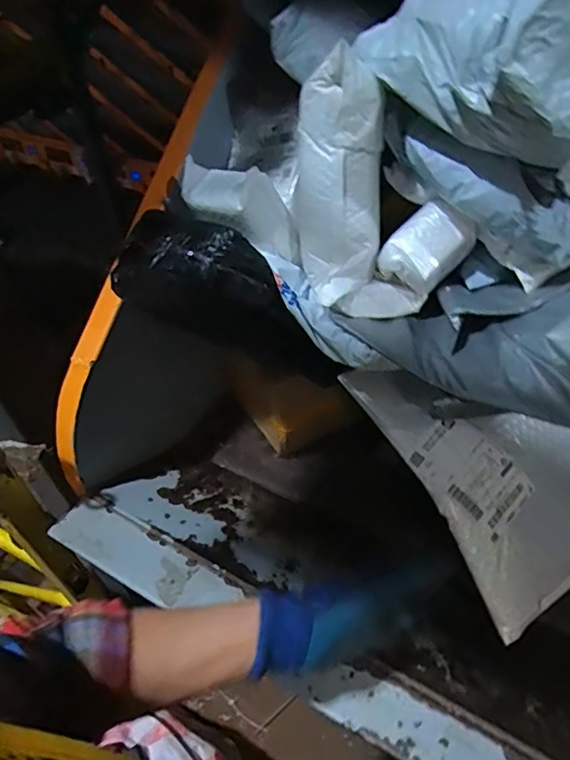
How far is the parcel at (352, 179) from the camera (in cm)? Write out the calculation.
Edge pixels: (332, 48), (390, 318)
Actual size ≈ 28.3 cm
Size in the image = √((390 - 332)² + (318 - 48)²) = 276 px
Focal length ≈ 550 px
Depth = focal length × actual size / size in the image = 550 × 28.3 / 276 = 56.4 cm
